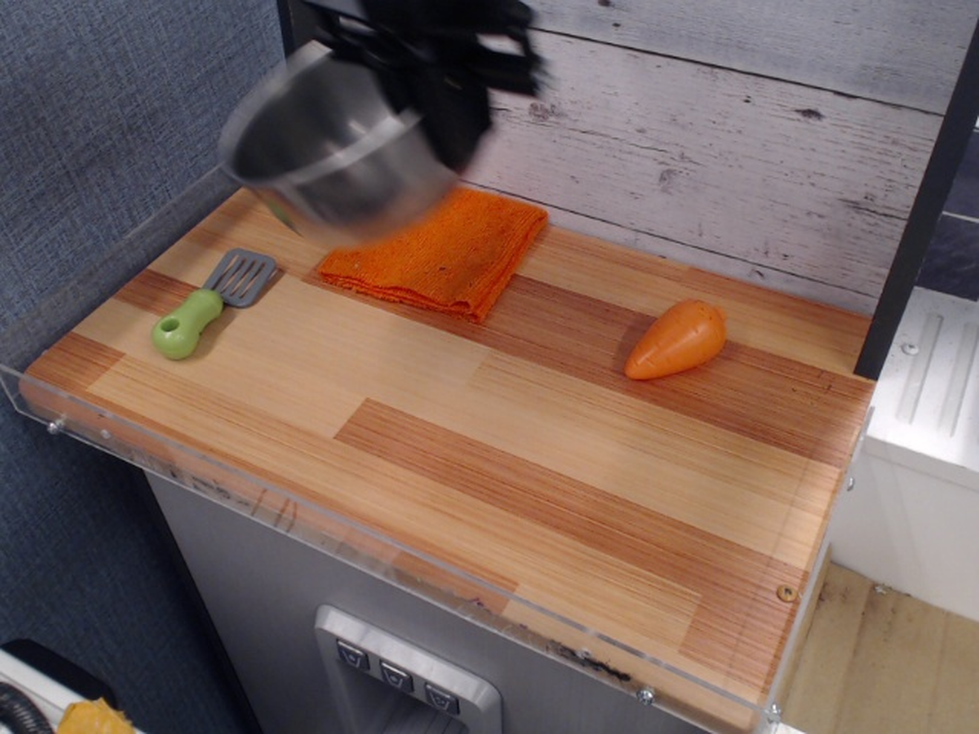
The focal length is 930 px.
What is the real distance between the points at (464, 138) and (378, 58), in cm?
4.4
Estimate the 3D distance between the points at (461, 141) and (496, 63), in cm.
4.0
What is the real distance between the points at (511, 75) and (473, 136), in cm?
5.0
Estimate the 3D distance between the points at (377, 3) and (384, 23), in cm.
0.8
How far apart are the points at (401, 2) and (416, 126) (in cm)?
6.0
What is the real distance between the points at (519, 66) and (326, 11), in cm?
9.0
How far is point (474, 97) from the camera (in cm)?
36.8
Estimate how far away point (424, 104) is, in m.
0.371
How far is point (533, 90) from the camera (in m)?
0.330
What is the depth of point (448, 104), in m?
0.347
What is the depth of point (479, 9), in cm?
32.2
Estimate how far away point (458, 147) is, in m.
0.369
